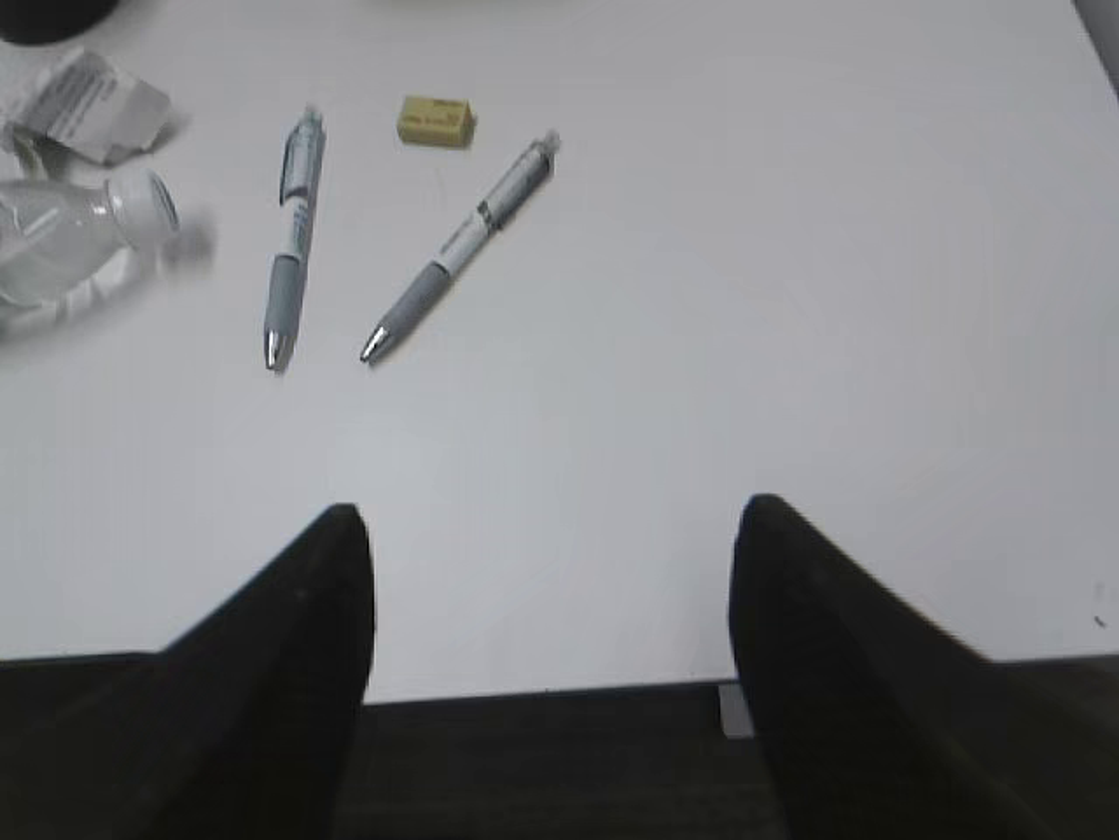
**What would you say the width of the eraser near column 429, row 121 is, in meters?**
0.023 m

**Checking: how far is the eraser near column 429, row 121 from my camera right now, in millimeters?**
413 mm

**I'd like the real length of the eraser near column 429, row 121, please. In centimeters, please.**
3.5 cm

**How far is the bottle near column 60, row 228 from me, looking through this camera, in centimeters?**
35.8 cm

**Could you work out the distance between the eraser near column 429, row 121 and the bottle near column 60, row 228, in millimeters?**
166 mm

